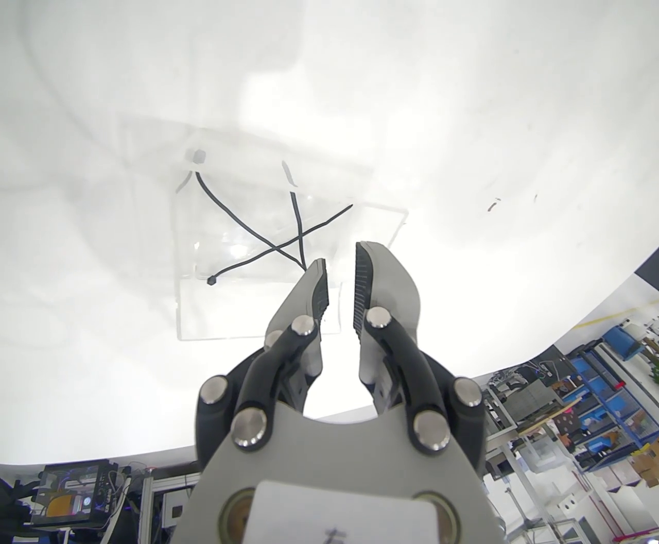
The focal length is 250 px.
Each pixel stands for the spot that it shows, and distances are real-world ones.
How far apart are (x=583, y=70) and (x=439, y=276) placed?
17.1 centimetres

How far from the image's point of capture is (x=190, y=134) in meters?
0.103

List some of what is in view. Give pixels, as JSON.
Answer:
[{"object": "clear tray", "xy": [232, 314]}, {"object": "zip ties", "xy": [280, 251]}]

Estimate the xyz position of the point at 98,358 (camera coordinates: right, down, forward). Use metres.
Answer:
(-0.186, 0.080, 0.174)

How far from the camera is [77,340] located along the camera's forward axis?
0.157 m

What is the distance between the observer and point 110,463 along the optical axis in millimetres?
1831

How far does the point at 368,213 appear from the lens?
15.8 cm

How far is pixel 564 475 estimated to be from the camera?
11.516 ft

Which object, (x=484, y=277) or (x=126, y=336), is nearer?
(x=126, y=336)

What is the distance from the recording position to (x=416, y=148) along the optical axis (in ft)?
0.452

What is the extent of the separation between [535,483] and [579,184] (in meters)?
5.855

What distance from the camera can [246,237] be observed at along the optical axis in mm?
145

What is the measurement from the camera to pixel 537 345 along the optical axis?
0.518m

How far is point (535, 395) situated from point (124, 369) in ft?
17.283

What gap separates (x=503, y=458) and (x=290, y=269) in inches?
212.75

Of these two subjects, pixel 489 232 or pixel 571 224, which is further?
pixel 571 224

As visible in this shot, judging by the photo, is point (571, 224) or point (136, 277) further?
point (571, 224)

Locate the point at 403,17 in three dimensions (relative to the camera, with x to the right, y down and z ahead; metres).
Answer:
(0.029, -0.100, 0.097)
